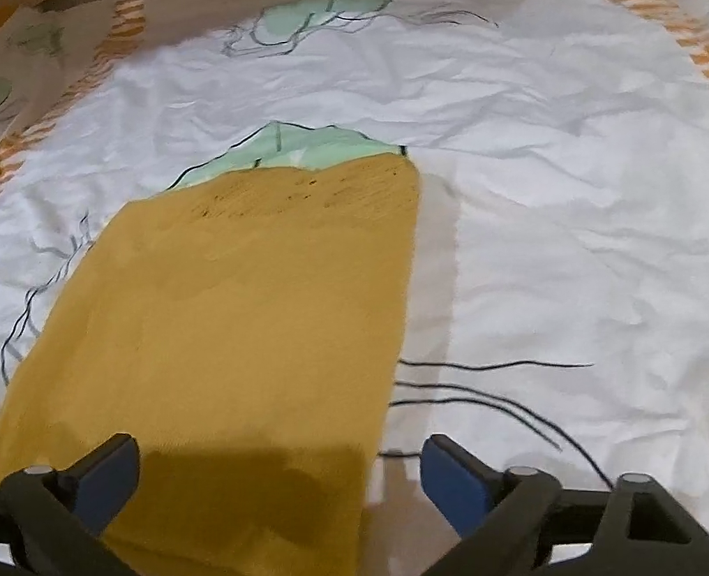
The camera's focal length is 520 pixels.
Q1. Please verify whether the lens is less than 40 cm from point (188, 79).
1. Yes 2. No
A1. 2

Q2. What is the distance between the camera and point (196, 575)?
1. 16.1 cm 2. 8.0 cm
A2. 1

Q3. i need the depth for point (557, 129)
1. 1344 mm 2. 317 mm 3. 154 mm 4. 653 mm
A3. 2

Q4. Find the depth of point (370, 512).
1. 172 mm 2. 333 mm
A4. 1

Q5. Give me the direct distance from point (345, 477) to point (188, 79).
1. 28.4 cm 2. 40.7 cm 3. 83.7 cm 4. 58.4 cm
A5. 4

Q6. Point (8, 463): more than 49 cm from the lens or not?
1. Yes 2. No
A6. 2

